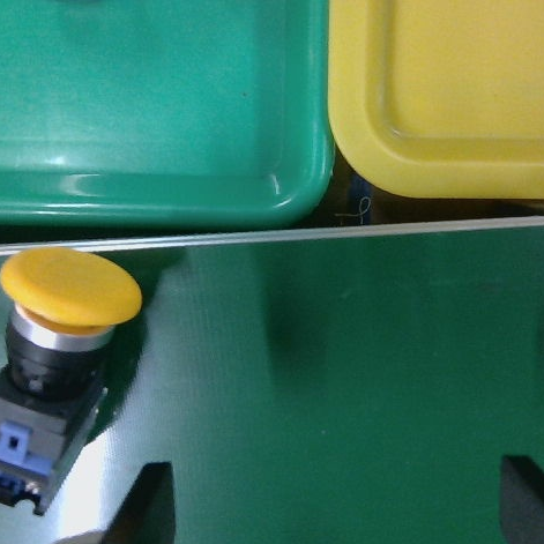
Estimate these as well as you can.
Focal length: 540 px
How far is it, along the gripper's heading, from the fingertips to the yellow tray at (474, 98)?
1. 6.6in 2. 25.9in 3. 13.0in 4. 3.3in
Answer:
4. 3.3in
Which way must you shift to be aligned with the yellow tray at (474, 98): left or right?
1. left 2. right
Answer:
2. right
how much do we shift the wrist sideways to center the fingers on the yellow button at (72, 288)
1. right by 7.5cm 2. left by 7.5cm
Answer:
2. left by 7.5cm
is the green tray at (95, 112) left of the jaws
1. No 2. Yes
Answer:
2. Yes
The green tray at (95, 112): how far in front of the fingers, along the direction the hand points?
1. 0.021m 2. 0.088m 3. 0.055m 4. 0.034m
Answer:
2. 0.088m
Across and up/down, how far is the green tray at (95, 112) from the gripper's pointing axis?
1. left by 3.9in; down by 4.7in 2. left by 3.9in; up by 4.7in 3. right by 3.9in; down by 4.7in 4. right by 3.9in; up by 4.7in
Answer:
2. left by 3.9in; up by 4.7in
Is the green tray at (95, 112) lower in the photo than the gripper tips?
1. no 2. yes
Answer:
1. no
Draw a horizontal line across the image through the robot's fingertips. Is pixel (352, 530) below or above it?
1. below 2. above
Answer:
1. below
